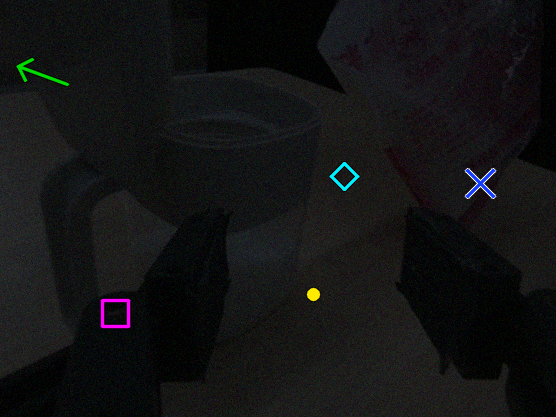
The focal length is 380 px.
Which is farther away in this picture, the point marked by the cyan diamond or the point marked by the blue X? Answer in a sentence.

The point marked by the cyan diamond sits farther back.

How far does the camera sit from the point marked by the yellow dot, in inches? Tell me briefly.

Around 8.3 inches.

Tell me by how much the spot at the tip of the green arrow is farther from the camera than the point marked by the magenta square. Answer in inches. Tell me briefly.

Approximately 48.3 inches.

